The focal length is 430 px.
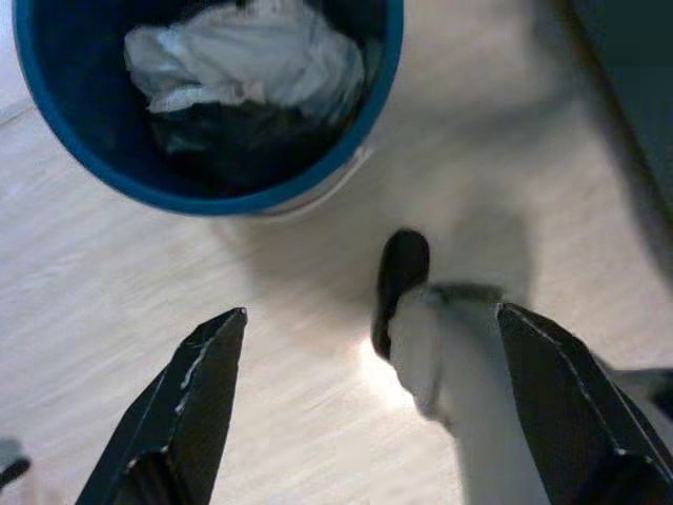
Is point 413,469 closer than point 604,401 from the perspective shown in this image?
No

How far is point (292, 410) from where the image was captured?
669mm

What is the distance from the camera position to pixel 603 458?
2.66 inches

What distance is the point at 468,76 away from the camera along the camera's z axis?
0.649 metres

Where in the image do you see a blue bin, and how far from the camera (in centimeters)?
(106, 175), 34.7 centimeters

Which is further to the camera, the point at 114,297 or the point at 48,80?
the point at 114,297

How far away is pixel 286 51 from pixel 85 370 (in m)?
0.599

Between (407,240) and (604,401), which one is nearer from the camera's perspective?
(604,401)

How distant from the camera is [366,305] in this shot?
657 millimetres

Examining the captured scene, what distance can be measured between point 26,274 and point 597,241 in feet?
3.005

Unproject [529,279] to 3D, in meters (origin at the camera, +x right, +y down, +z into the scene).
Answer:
(0.292, 0.045, 0.649)

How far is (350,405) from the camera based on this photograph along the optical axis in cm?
66.2

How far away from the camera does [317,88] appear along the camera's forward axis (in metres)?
0.448

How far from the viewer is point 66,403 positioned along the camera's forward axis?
27.50 inches

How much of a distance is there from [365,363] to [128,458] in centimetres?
61.5

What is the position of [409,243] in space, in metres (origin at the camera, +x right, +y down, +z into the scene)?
(0.103, -0.010, 0.626)

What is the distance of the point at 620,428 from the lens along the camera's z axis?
0.224 ft

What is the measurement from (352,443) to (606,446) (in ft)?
2.151
